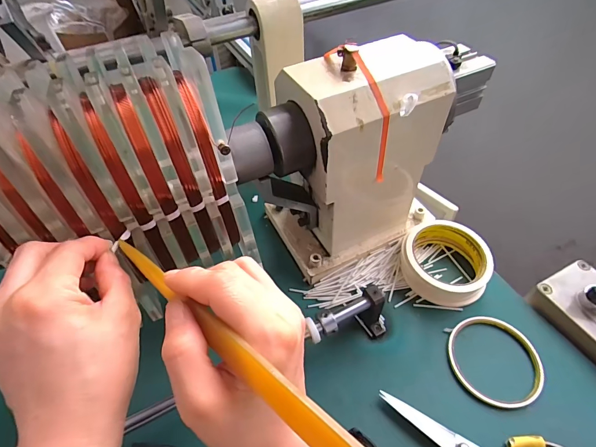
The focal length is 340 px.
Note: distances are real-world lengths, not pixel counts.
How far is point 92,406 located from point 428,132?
33.1 centimetres

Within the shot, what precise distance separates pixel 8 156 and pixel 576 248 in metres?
1.138

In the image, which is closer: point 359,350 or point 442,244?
point 359,350

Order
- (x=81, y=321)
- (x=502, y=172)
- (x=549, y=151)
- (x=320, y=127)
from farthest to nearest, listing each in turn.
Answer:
(x=502, y=172) > (x=549, y=151) > (x=320, y=127) > (x=81, y=321)

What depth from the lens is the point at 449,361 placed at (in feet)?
1.122

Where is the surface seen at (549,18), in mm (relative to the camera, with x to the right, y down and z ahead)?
(709, -579, 972)

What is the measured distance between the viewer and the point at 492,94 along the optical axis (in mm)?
1182

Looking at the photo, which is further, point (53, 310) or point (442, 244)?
point (442, 244)

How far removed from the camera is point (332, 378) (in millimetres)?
340

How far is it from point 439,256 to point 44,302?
0.385 m

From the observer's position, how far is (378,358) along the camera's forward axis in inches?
13.59

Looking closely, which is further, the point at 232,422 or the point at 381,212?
the point at 381,212

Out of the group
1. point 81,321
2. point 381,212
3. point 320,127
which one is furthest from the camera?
point 381,212

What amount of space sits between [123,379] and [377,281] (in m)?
0.280

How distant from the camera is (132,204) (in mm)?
240

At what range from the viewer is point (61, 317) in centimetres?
16.9

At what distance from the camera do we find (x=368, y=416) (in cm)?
31.4

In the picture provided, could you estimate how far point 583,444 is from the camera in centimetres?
35.4

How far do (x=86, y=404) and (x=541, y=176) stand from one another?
1223 mm

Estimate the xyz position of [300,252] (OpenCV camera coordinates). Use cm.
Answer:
(0.3, 3.4, 40.8)

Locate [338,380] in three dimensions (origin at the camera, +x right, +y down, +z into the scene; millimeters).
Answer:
(40, 153, 338)

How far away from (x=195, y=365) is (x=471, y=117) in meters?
1.402

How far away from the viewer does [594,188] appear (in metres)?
0.831
